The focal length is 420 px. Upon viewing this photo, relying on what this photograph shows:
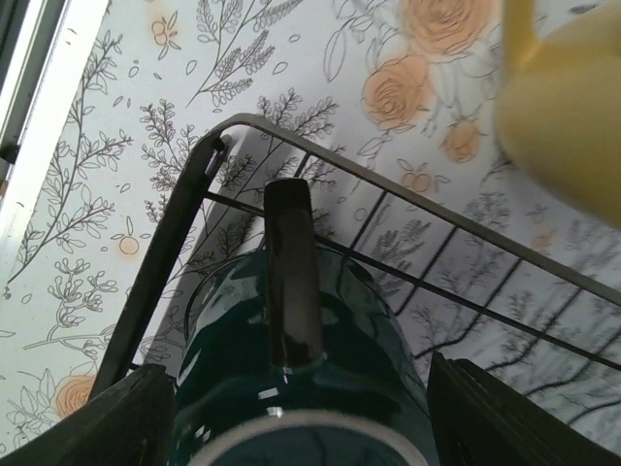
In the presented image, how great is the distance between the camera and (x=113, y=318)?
0.21 meters

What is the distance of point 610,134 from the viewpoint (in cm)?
11.2

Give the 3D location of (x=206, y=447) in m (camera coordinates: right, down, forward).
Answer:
(-0.025, 0.051, 0.097)

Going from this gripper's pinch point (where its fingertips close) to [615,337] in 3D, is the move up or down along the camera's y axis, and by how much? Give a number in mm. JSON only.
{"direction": "down", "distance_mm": 25}

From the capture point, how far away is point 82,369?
21.5 cm

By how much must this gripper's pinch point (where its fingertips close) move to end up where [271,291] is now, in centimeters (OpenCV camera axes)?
(-1.0, -1.9, 1.4)

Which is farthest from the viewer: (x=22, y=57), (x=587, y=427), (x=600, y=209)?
(x=587, y=427)

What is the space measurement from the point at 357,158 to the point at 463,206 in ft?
0.19

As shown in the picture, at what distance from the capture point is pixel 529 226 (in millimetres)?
211

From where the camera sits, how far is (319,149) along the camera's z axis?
0.19 m

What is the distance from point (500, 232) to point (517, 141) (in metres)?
0.06

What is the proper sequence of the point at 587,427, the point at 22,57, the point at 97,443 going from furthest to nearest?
the point at 587,427 > the point at 22,57 > the point at 97,443

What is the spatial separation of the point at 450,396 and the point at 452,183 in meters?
0.13

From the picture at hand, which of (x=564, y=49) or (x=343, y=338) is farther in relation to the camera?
(x=564, y=49)

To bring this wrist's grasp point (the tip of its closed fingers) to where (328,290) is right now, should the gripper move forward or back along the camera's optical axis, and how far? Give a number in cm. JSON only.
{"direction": "forward", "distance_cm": 4.6}

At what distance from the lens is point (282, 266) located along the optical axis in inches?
4.37

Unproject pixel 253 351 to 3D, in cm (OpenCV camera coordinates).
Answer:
(-1.5, 3.2, 11.1)

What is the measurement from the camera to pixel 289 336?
102mm

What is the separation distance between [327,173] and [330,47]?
5.4 cm

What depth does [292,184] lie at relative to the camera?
126 millimetres

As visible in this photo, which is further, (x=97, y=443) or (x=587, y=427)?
(x=587, y=427)

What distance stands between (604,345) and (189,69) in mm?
264

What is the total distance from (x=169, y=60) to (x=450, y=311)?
0.18 m

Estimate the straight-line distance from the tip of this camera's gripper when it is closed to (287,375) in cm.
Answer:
0.8

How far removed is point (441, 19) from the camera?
177 mm

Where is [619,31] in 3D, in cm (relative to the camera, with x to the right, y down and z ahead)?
(8.2, -5.3, 11.2)
